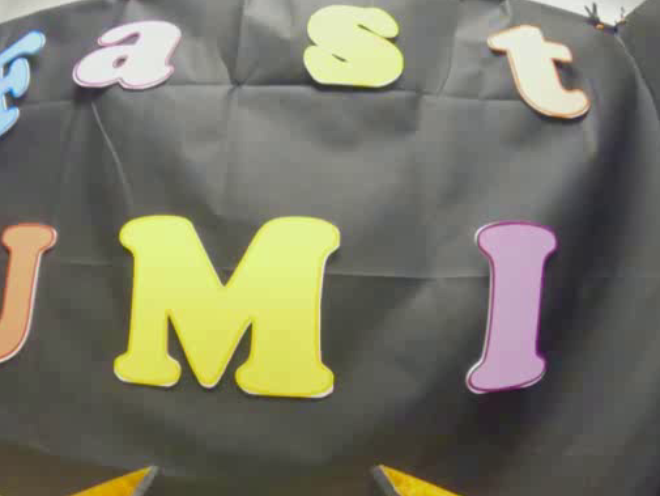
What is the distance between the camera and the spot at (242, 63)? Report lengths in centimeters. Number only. 78.9
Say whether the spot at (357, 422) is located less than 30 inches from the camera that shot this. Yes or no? yes
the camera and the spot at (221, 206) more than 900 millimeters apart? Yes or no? no
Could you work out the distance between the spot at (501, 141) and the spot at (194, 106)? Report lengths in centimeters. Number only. 61.1
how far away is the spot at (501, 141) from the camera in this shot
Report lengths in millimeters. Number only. 787
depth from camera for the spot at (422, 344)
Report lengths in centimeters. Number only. 63.4
